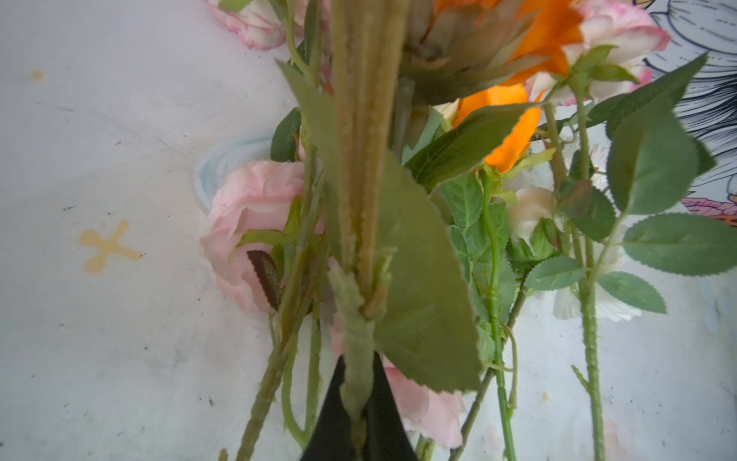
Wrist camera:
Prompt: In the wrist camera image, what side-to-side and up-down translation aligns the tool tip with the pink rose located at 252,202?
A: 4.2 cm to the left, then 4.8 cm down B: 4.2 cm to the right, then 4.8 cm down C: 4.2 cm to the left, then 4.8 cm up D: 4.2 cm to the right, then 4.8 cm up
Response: C

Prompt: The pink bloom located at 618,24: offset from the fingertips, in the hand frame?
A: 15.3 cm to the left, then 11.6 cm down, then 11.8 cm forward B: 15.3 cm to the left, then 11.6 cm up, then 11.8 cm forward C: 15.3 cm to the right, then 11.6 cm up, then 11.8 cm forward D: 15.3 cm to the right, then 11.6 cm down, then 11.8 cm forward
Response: C

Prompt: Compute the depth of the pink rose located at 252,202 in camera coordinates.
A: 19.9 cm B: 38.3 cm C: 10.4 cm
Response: C

